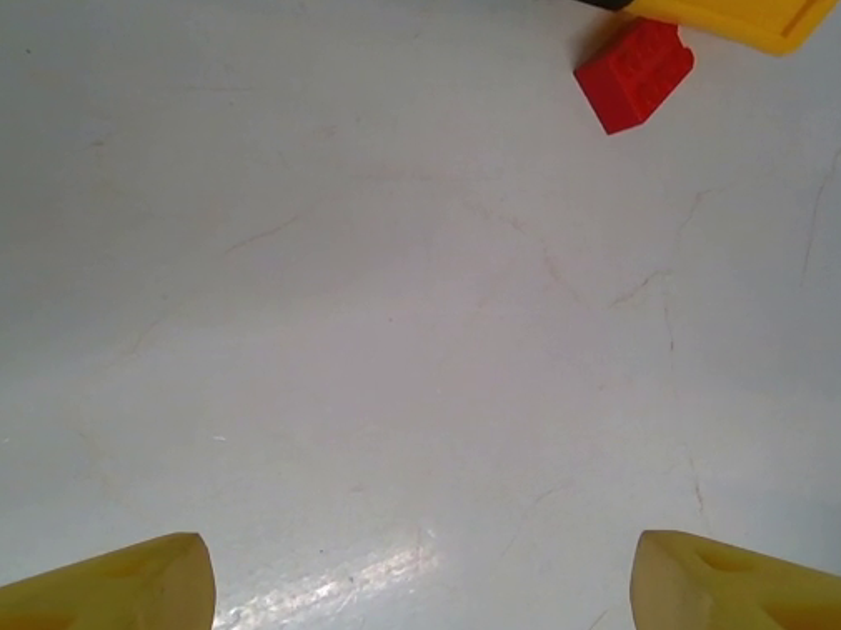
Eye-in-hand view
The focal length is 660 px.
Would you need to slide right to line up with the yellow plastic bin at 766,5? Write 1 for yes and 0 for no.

1

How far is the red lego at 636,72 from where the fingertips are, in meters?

roughly 0.242 m

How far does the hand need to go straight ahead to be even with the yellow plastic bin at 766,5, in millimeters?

The yellow plastic bin at 766,5 is 249 mm ahead.

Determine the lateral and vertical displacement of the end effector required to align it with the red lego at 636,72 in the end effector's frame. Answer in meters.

Move 0.090 m right and 0.048 m up.

